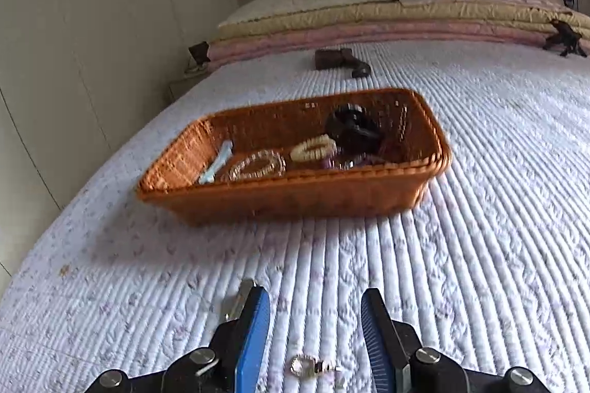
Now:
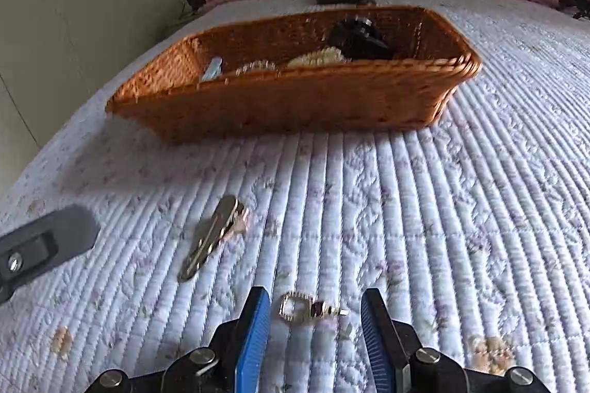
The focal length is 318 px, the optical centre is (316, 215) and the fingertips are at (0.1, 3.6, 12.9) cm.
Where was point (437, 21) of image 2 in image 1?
[419, 108]
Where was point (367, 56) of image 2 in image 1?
[359, 147]
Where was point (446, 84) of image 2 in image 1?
[423, 179]
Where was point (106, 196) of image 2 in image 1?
[138, 269]
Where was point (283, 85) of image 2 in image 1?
[287, 189]
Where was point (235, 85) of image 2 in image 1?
[248, 189]
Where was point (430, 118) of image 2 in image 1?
[411, 203]
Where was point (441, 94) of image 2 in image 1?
[419, 186]
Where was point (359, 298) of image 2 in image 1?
[349, 358]
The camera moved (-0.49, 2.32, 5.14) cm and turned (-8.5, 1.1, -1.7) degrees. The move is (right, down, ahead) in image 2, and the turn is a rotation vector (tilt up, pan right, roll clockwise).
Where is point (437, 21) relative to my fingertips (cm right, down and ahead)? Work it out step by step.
In image 1: (419, 108)
Lens distortion: too large to triangulate
Depth: about 22.9 cm
Right of the camera: about 10.7 cm
Down from the camera: about -17.2 cm
Offset = (right, down, depth) - fingertips = (10.7, -17.2, 22.9) - (0.1, 3.6, 12.9) = (10.6, -20.8, 10.0) cm
Would the fingertips close on that exact spot? no
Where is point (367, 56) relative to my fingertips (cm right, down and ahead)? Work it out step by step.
In image 1: (359, 147)
Lens distortion: too large to triangulate
Depth: about 24.2 cm
Right of the camera: about 4.3 cm
Down from the camera: about -13.4 cm
Offset = (right, down, depth) - fingertips = (4.3, -13.4, 24.2) - (0.1, 3.6, 12.9) = (4.2, -17.0, 11.3) cm
Would the fingertips close on that exact spot? no
